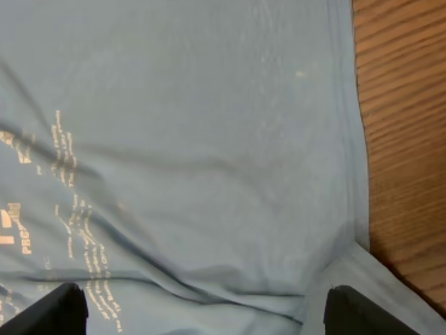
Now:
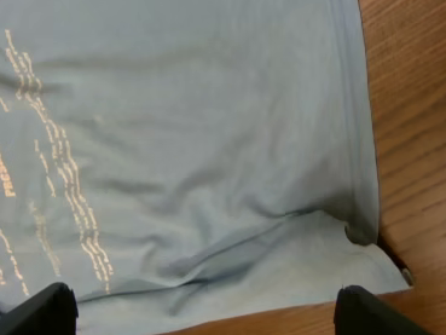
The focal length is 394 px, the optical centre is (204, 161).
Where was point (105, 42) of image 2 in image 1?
[145, 141]
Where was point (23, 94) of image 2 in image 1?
[58, 167]
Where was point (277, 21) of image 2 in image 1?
[296, 158]
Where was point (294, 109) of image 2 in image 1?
[299, 232]
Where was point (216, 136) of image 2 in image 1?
[227, 240]
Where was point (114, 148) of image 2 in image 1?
[130, 231]
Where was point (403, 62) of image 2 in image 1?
[395, 213]
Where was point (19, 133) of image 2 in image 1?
[44, 199]
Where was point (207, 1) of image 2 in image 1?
[240, 129]
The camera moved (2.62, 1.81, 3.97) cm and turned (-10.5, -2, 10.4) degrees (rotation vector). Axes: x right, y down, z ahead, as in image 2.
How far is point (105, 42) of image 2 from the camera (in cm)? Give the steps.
Same point in image 1: (145, 141)
Lens distortion: small
Without the rotation = (145, 141) rotated by (10.5, 2, -10.4) degrees = (148, 78)
Parallax in x = 148 - 105 = 43 px
Pixels from centre = 148 - 204 = -56 px
Depth = (focal length · move right - pixels from centre · move ahead) / parallax = (394 · 2.62 - (-56) · 3.97) / 43 = (1032.28 - (-222.32)) / 43 = 1254.6 / 43 = 29.2 cm
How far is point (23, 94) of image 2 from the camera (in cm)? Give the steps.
Same point in image 1: (58, 167)
Lens distortion: small
Without the rotation = (58, 167) rotated by (10.5, 2, -10.4) degrees = (69, 120)
Parallax in x = 69 - 23 = 46 px
Pixels from centre = 69 - 204 = -135 px
Depth = (focal length · move right - pixels from centre · move ahead) / parallax = (394 · 2.62 - (-135) · 3.97) / 46 = (1032.28 - (-535.95)) / 46 = 1568.23 / 46 = 34.1 cm
